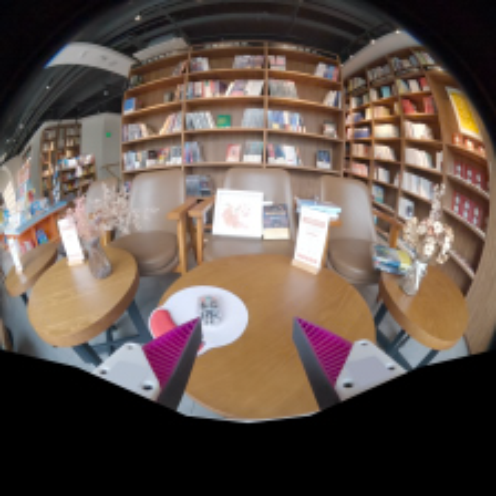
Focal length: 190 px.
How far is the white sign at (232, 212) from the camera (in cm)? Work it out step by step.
Actual span ~ 28.8 cm
Opposite edges: (215, 212), (262, 212)
Span in the image = 262 - 215 = 47 px
Distance from the camera = focal length * actual span / span in the image = 190 * 28.8 / 47 = 116.4 cm
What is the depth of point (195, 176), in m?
2.036
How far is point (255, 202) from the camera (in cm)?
119.1
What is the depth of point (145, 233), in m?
1.195
